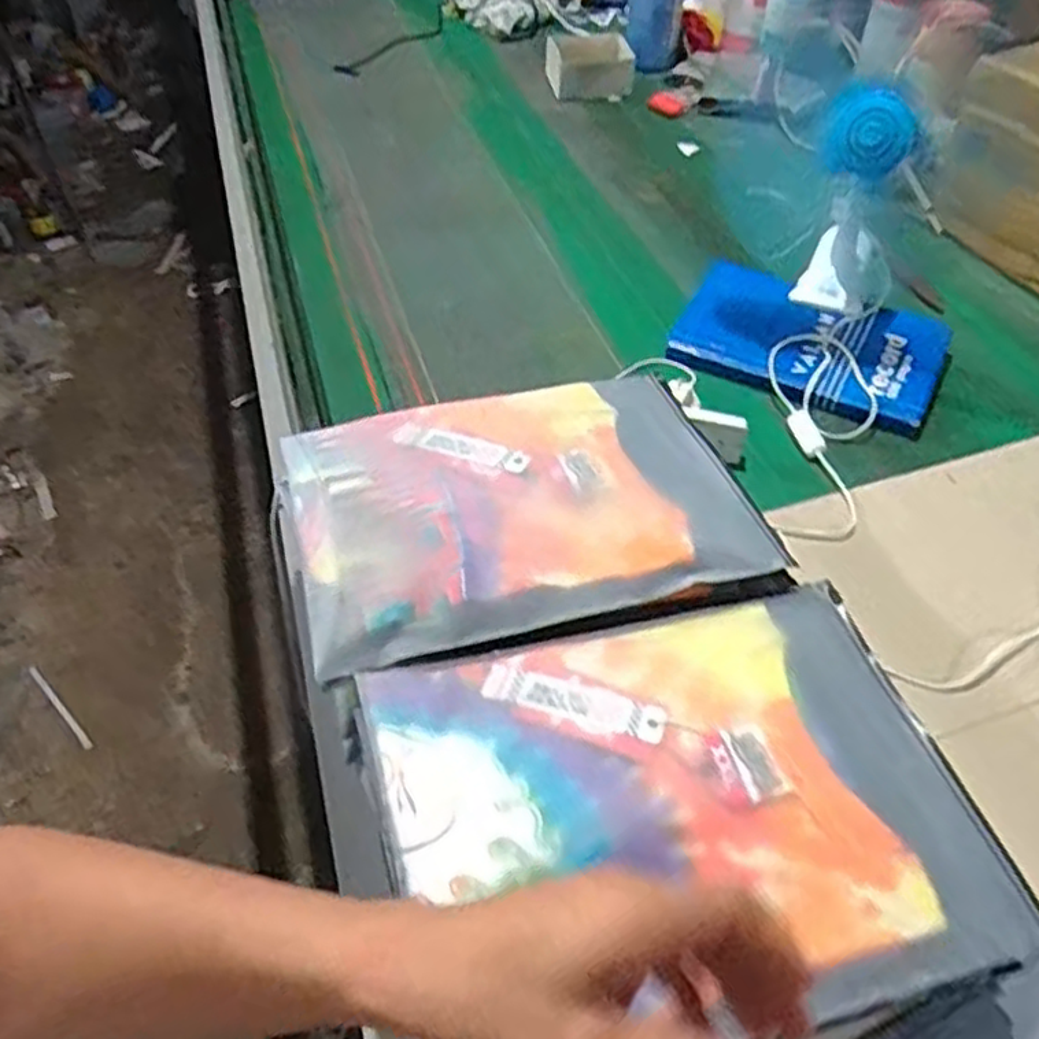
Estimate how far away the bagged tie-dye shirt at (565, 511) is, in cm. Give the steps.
Endpoints: (287, 566), (718, 462)
Real size ≈ 34.4 cm
Size in pixels = √((718 − 287)² + (566 − 462)²) = 443 px
Focal length ≈ 850 px
Distance from the camera = focal length × real size / size in pixels = 850 × 34.4 / 443 = 66.0 cm
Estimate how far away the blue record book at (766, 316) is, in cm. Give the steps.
Endpoints: (684, 307), (939, 386)
Real size ≈ 31.2 cm
Size in pixels = √((939 − 684)² + (386 − 307)²) = 267 px
Distance from the camera = focal length × real size / size in pixels = 850 × 31.2 / 267 = 99.3 cm
